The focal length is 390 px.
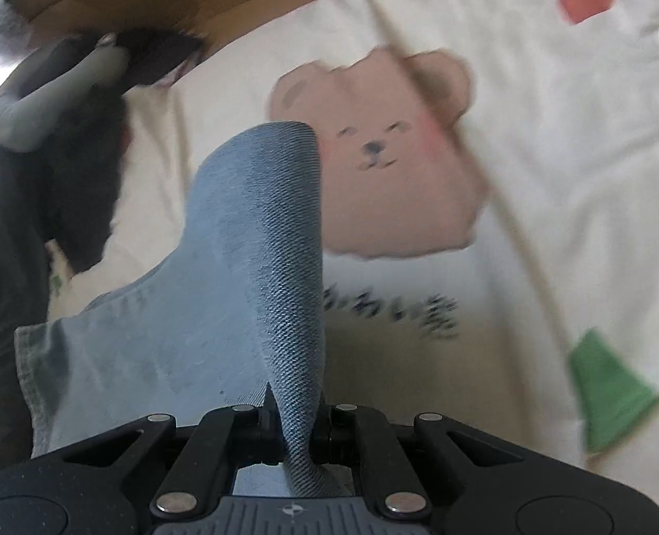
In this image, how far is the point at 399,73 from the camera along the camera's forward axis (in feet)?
0.878

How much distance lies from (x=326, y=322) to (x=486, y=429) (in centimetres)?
12.7

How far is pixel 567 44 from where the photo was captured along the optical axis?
0.680 ft

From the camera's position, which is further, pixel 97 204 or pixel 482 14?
pixel 97 204

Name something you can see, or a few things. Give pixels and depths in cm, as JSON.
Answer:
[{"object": "sheet", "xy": [561, 179], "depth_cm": 19.8}]

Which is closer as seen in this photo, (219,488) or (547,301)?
(219,488)

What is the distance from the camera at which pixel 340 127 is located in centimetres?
29.2

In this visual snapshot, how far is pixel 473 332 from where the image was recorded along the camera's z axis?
206mm

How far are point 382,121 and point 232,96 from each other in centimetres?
19.7

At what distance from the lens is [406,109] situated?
0.261 meters

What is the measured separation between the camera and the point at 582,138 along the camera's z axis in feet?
0.637

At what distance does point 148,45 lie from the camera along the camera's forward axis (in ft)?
1.693

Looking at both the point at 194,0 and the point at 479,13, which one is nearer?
the point at 479,13

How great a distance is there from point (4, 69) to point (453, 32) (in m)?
0.783

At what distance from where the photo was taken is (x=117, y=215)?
1.475ft

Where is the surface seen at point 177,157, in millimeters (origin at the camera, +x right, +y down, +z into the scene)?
(-166, -126, 396)

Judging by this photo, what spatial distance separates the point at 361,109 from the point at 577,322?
8.42 inches

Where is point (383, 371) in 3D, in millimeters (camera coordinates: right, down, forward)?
(34, 63, 231)
